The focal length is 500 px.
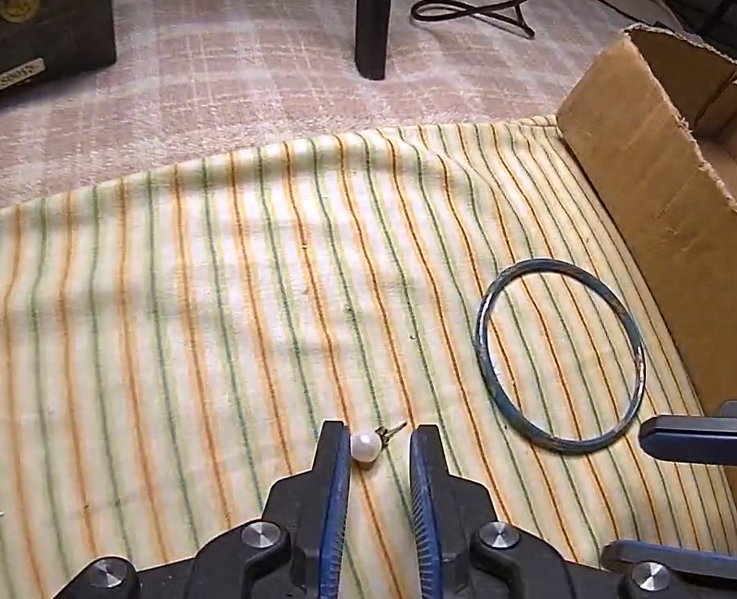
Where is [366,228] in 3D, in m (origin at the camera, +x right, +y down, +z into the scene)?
(-0.001, -0.023, 0.163)

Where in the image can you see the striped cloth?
(47, 369)

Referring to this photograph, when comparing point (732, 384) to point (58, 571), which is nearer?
point (58, 571)

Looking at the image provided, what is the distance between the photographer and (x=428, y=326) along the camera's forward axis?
0.154m

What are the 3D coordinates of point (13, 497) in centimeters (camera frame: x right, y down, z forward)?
(-9.4, 5.2, 10.0)

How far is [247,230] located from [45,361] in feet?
0.242

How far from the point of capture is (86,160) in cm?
15.5

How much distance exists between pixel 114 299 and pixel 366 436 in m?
0.082

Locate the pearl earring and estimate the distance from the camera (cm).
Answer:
[366,449], 13.1 cm

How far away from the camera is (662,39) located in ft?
0.602

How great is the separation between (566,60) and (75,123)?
271 millimetres

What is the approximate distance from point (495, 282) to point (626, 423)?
68 millimetres

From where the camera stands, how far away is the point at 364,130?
0.191 metres

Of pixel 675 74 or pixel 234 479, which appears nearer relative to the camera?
pixel 234 479

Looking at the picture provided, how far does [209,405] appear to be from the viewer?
0.127 metres

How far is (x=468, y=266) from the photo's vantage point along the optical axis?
0.168 meters

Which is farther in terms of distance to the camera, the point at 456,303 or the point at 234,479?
the point at 456,303

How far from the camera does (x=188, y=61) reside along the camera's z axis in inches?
7.52

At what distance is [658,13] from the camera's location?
407 mm
